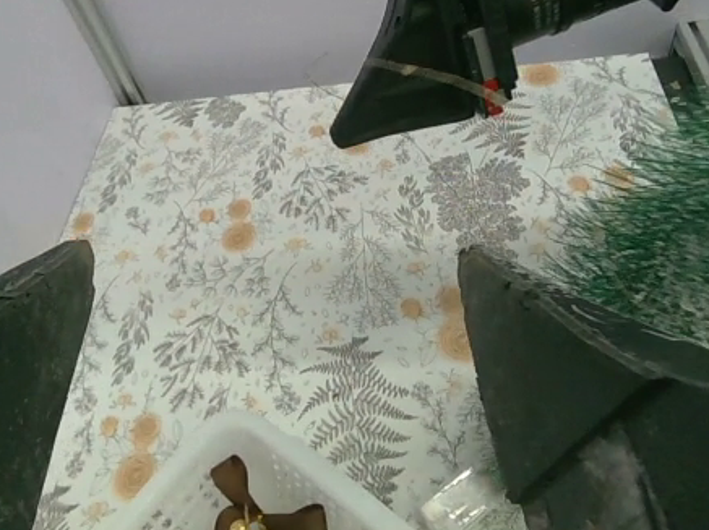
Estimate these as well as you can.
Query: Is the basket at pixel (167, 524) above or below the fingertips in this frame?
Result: Below.
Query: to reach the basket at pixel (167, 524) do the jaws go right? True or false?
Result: False.
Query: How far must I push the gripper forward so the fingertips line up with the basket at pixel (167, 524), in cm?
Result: Approximately 1.9 centimeters.
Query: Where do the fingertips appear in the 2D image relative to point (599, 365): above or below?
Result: Above.
